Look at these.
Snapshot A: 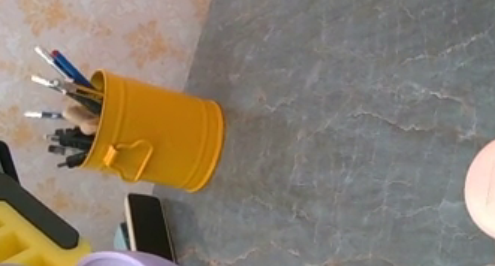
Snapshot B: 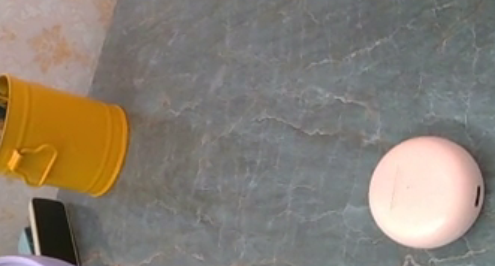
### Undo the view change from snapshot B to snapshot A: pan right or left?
Right

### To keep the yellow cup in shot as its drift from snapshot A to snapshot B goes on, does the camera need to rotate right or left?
Left

